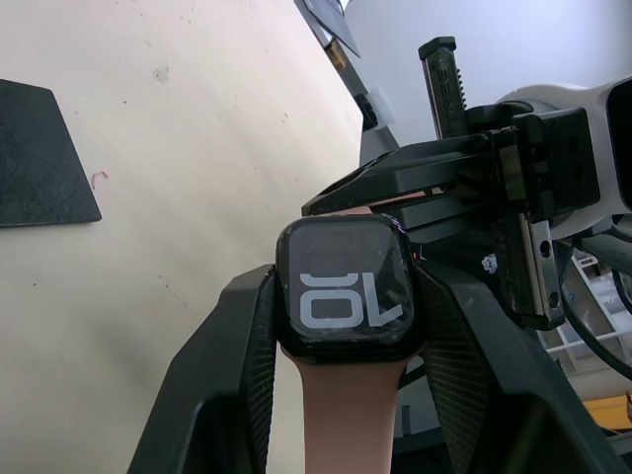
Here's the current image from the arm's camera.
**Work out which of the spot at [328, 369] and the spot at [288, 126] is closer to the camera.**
the spot at [328, 369]

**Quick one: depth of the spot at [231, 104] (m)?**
0.241 meters

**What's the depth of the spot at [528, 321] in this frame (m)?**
0.148 meters

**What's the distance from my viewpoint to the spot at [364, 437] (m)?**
0.090 meters

